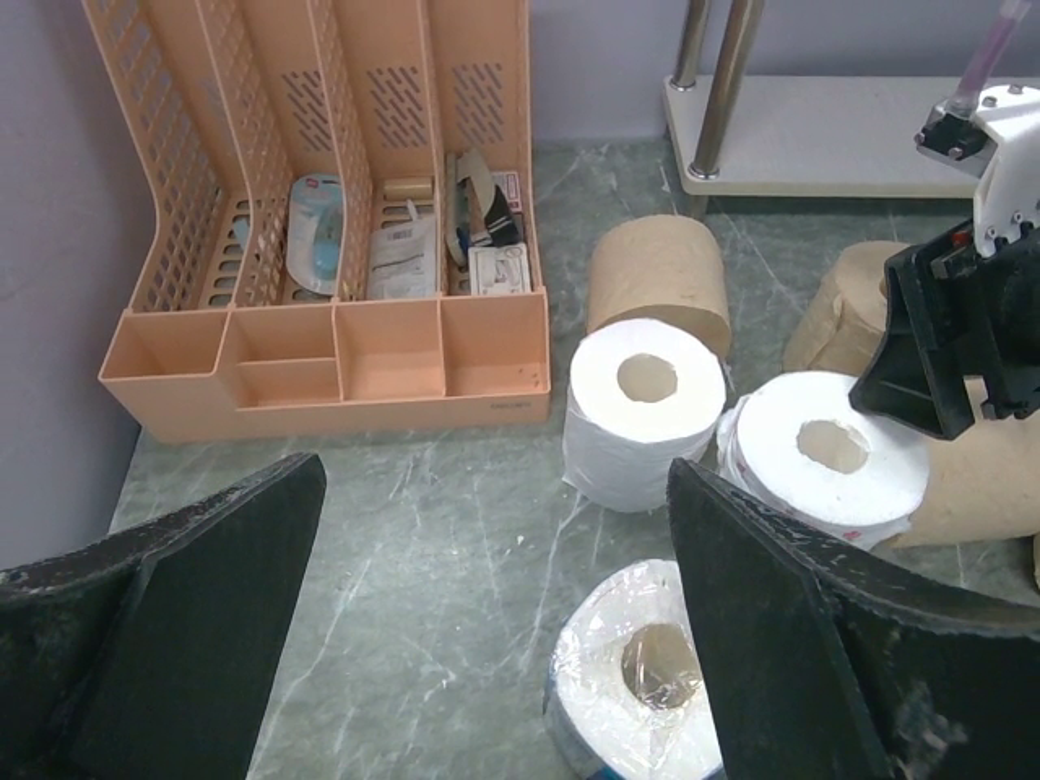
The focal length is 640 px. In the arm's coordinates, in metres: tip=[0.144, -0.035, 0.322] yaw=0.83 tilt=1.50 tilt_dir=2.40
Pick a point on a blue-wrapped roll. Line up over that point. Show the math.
Blue-wrapped roll: pixel (642, 684)
Going straight down, the gripper lands at: (517, 714)
Gap right in the picture ≈ 0.061 m
Gap up in the picture ≈ -0.003 m
Picture right, in the arm's axes = (cos(yaw), sin(yaw)) = (cos(0.83), sin(0.83)) = (0.675, 0.738)
Picture up, in the arm's axes = (-sin(yaw), cos(yaw)) = (-0.738, 0.675)
Move = gap right × picture right + gap up × picture up = 0.061 × (0.675, 0.738) + (-0.003) × (-0.738, 0.675) = (0.043, 0.043) m
Target = tip + move = (0.144, -0.035) + (0.043, 0.043) = (0.187, 0.008) m
Distance to move = √(0.043² + 0.043²) = 0.061 m
Lined up before moving (within 0.02 m)? 0.061 ≥ 0.02, so no
